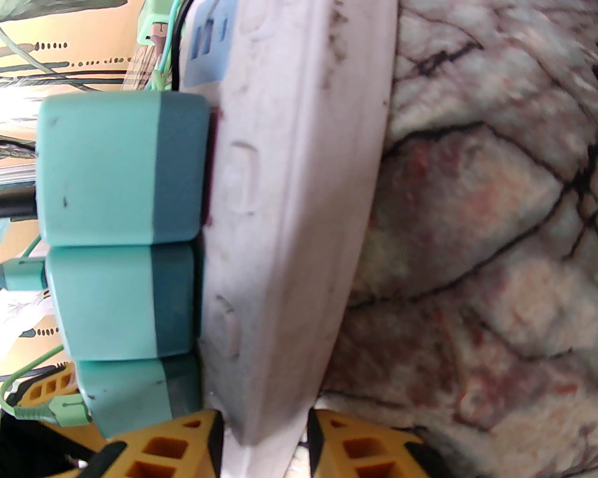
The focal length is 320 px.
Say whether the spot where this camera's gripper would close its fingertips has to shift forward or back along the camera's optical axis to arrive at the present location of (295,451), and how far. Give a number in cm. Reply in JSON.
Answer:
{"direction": "forward", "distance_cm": 2.5}

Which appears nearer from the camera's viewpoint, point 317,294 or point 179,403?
point 317,294

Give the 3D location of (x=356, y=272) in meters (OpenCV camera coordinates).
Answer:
(0.024, 0.008, 0.084)

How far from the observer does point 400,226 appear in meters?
0.071

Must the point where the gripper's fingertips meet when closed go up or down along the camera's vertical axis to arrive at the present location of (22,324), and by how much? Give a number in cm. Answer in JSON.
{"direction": "down", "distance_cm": 14.7}

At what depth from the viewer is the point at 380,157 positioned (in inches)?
2.89

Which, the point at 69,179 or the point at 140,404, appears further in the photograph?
the point at 140,404

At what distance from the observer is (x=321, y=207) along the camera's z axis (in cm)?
6.3

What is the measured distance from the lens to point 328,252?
6.9 centimetres

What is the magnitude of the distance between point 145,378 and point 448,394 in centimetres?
9.1

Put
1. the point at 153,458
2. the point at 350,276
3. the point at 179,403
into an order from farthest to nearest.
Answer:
1. the point at 179,403
2. the point at 350,276
3. the point at 153,458

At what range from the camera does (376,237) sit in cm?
7.7

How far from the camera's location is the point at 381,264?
7.7 centimetres

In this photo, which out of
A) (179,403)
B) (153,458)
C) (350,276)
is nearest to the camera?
(153,458)

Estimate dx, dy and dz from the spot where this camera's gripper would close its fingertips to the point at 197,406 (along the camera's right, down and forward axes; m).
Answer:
(-0.031, 0.016, 0.019)

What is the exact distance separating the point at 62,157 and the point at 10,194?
0.097 feet

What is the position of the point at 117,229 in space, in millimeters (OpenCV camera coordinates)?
(-39, -3, 73)

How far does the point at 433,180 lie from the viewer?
0.203 feet

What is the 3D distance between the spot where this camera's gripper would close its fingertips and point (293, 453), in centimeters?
5.0

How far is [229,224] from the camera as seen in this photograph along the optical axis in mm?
75

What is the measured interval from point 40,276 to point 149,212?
47 millimetres

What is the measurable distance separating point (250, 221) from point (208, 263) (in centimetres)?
2.5

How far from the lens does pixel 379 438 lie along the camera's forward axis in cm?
6.3

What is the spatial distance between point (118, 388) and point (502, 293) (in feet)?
0.369

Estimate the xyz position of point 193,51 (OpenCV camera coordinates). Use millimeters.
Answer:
(-25, -63, 87)

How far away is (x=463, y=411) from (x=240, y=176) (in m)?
0.079

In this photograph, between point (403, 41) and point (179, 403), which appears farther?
point (179, 403)
